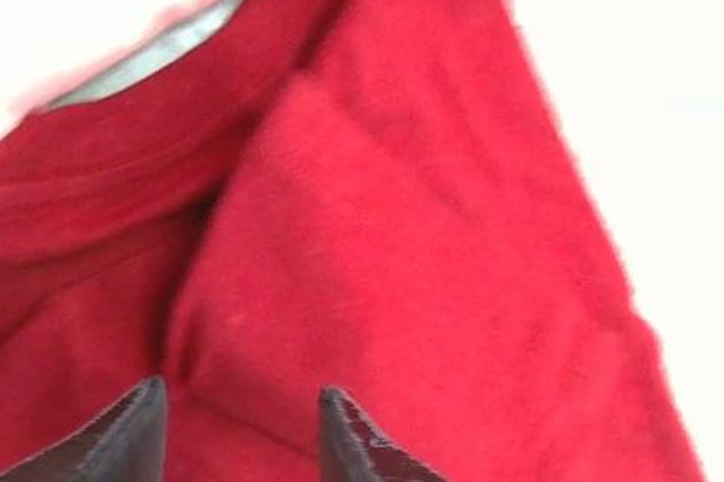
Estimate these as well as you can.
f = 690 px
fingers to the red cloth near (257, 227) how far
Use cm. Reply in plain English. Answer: That's about 5.7 cm.
